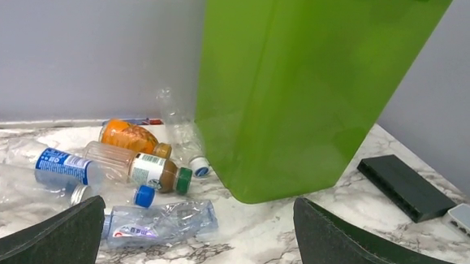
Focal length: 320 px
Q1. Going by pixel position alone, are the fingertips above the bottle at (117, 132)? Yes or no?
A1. No.

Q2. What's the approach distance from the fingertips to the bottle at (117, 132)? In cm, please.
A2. Estimated 29.7 centimetres.

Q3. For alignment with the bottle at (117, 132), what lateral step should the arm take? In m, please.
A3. Approximately 0.151 metres left.

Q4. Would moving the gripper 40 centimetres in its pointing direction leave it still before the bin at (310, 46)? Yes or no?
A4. No.

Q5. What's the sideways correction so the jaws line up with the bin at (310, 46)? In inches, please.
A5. Just about 4.6 inches right.

